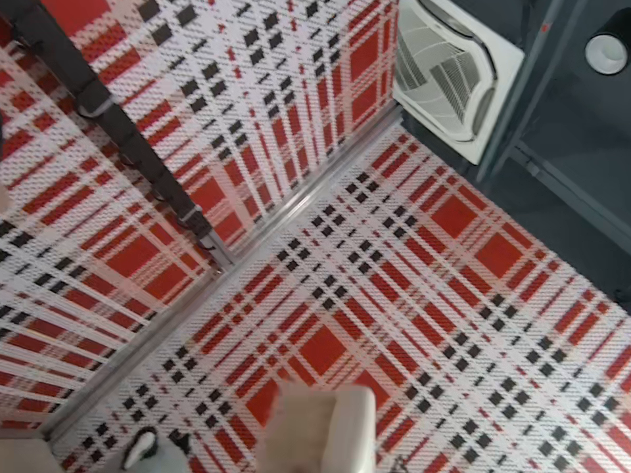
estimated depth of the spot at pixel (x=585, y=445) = 74.2 cm
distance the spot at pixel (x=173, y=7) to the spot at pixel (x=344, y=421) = 50.8 cm
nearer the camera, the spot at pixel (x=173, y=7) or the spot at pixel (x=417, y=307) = the spot at pixel (x=173, y=7)
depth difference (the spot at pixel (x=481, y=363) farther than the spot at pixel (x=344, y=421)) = 71.5 cm
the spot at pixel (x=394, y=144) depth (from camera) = 101.6 cm
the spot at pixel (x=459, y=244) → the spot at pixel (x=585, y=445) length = 40.5 cm
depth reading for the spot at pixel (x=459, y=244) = 91.3 cm
